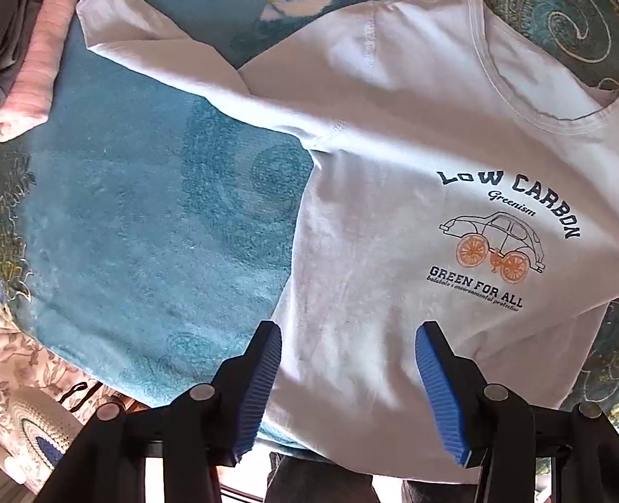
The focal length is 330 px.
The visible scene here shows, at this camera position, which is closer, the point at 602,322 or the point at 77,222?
the point at 602,322

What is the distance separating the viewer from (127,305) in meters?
0.33

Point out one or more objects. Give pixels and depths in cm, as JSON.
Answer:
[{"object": "floral plush blanket", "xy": [134, 206], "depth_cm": 30.4}, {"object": "white T-shirt", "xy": [425, 142], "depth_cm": 22.0}]

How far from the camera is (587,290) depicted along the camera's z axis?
21.0 centimetres

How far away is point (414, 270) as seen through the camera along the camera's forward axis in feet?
0.80

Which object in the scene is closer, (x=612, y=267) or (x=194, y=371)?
(x=612, y=267)

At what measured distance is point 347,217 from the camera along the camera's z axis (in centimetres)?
25.3

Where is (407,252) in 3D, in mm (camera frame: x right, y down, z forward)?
(74, 1, 244)

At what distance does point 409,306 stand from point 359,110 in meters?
0.15

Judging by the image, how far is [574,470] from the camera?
0.04m

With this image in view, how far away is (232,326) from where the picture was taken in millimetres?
303

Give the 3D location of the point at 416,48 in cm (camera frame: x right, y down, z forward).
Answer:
(7.9, -15.6, 21.2)

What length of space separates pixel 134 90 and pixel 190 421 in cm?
33.1

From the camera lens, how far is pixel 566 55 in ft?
0.62

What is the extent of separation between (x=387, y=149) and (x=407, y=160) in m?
0.02

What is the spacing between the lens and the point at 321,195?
25.3cm

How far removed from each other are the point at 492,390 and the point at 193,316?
28.8 cm
